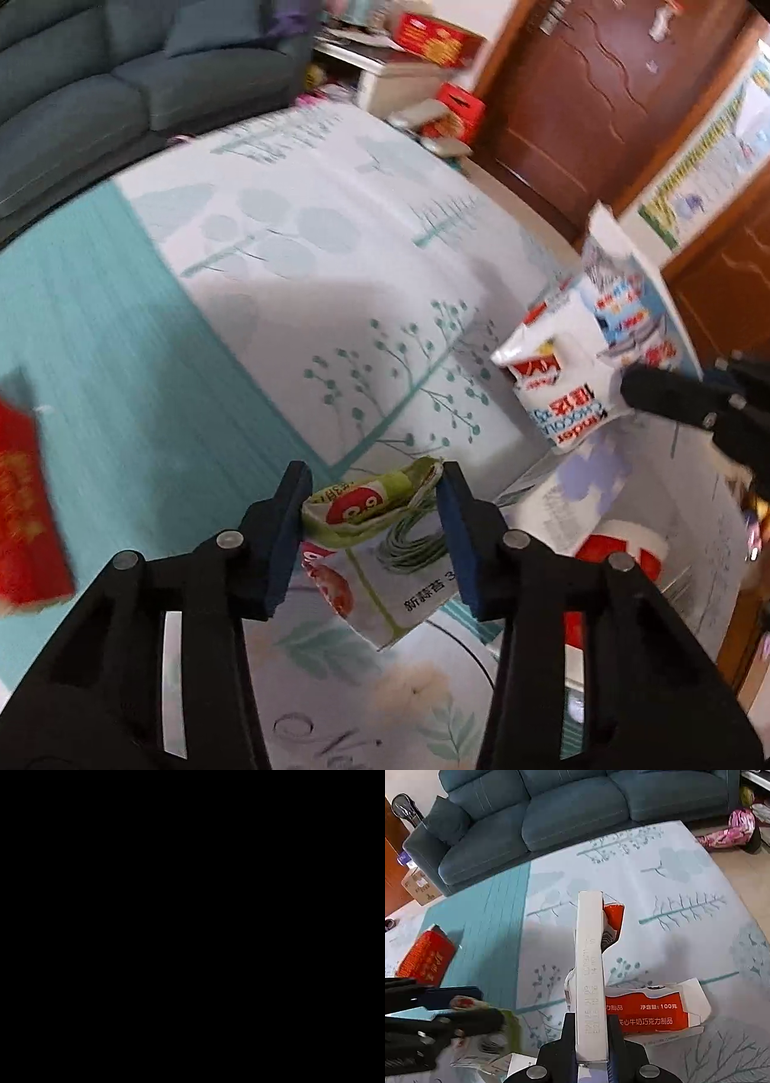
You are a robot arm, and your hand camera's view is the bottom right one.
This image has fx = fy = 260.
<question>What's the distance between the blue sofa @ (570, 795) and the flattened white chocolate carton @ (589, 966)? Measure in inches. Return JSON.</question>
<answer>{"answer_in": 60.4}</answer>
<question>Camera distance of the flattened white chocolate carton @ (589, 966)? Measure in inches. Return JSON.</question>
<answer>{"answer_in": 4.7}</answer>
<question>What's the camera's distance to the blue sofa @ (570, 795)? Measure in inches. Return JSON.</question>
<answer>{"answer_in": 55.7}</answer>
<question>Can you tell how far the spot at (663, 857) is from the camera? Measure in inches. Return JSON.</question>
<answer>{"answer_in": 12.2}</answer>
<question>So how far away from us is the spot at (747, 1003) in this picture? Measure in inches. Return JSON.</question>
<answer>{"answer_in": 6.4}</answer>
<question>Estimate the distance from the camera to the spot at (637, 1049). Measure in inches. Return JSON.</question>
<answer>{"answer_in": 3.4}</answer>
<question>Which one's nearer, the spot at (684, 871) or the spot at (572, 835)? Return JSON.</question>
<answer>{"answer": "spot at (684, 871)"}</answer>
<question>Tell which is farther away: the spot at (751, 997) or the spot at (454, 836). Return JSON.</question>
<answer>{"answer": "spot at (454, 836)"}</answer>
